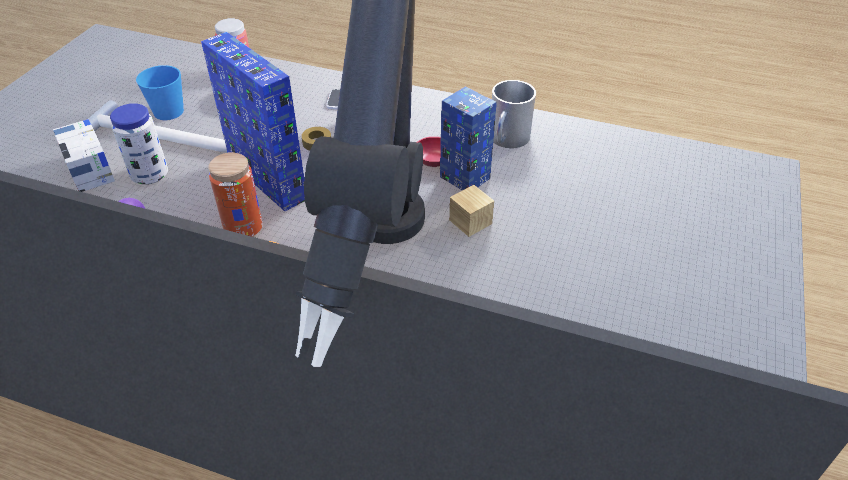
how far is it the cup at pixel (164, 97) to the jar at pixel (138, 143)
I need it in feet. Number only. 0.7
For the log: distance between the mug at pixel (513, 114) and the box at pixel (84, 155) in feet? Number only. 2.7
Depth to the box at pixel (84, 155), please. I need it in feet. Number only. 4.3
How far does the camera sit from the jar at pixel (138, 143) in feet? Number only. 4.3
